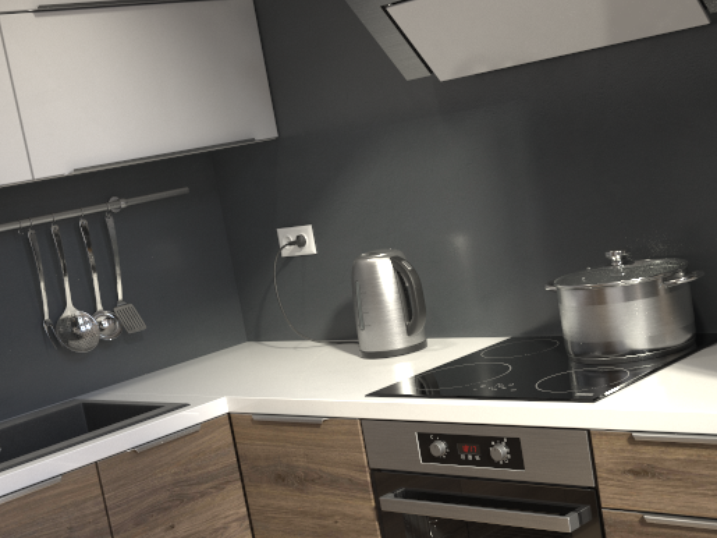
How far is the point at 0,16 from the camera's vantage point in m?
2.97

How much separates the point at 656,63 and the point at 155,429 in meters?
1.40

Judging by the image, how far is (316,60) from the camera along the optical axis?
3.43 metres

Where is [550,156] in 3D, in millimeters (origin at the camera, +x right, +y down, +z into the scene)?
(454, -263, 2966)

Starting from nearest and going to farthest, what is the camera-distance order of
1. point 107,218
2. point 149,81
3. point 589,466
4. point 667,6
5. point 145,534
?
1. point 589,466
2. point 667,6
3. point 145,534
4. point 149,81
5. point 107,218

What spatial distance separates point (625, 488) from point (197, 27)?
180cm

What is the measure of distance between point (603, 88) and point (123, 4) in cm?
125

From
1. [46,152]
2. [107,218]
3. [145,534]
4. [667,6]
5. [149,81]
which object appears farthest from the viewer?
[107,218]

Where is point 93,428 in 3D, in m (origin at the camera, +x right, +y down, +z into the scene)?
(-0.71, 0.42, 3.25)

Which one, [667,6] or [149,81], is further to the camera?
[149,81]

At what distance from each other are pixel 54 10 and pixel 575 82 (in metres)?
1.29

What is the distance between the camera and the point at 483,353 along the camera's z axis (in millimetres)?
2966

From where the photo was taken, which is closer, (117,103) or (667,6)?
(667,6)

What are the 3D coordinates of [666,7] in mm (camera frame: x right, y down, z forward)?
(624, -527, 2575)

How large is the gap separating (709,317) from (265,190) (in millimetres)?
1435

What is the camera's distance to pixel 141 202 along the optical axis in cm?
356

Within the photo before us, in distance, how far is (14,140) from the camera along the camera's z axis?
297 centimetres

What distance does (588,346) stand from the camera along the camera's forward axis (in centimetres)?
262

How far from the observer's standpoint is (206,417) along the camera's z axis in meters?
2.98

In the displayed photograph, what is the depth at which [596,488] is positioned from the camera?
234 cm

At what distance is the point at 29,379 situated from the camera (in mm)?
3312

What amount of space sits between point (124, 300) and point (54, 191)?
37 cm
